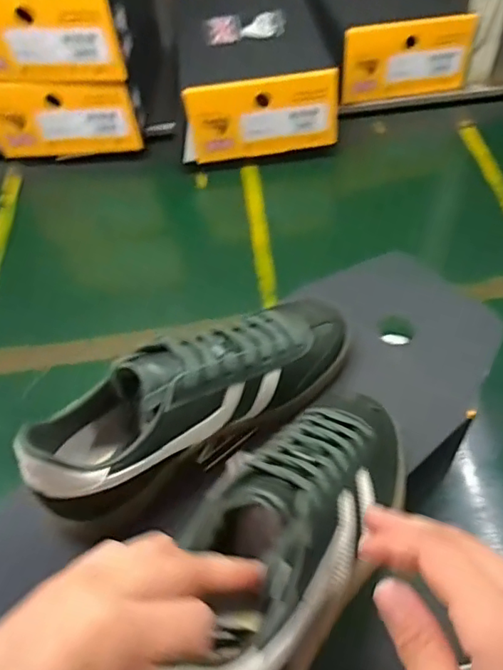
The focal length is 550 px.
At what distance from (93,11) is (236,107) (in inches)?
7.59

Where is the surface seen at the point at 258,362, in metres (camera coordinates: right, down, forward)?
(0.007, 0.021, 0.406)

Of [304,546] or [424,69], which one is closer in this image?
[304,546]

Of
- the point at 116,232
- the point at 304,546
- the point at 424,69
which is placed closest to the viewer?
the point at 304,546

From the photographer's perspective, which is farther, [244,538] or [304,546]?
[244,538]

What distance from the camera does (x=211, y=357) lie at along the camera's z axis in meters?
0.39

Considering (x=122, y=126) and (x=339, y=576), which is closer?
(x=339, y=576)

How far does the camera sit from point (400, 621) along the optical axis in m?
0.21

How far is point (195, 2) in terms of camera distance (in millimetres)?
860

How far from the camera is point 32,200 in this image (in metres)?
0.89

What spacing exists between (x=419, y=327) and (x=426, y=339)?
0.044 ft

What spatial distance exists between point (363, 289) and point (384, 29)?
47.9 centimetres

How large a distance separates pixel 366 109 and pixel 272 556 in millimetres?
761

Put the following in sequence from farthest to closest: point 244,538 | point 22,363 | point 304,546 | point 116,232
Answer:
1. point 116,232
2. point 22,363
3. point 244,538
4. point 304,546

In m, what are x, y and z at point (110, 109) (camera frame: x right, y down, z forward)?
(-0.189, -0.307, 0.794)

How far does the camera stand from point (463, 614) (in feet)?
0.65

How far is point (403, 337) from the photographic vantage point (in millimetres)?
484

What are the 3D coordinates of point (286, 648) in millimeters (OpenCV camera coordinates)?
(17, 146, 251)

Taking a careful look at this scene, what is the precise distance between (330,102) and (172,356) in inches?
20.58

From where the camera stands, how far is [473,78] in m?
0.86

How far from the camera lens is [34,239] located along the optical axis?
91.9cm

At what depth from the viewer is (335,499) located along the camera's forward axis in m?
0.30

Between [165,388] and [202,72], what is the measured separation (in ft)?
2.06
